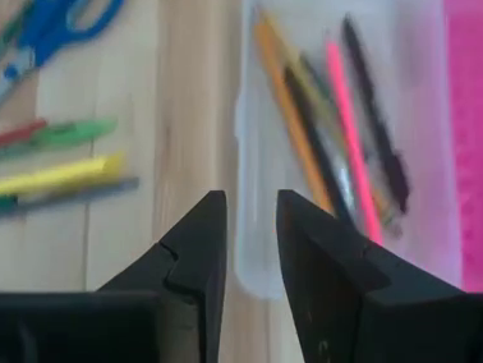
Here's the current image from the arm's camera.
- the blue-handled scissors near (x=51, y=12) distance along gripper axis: 22.2 centimeters
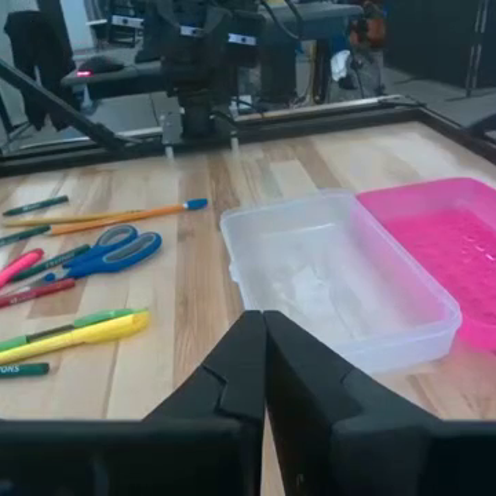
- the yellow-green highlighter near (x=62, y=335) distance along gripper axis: 21.5 centimeters
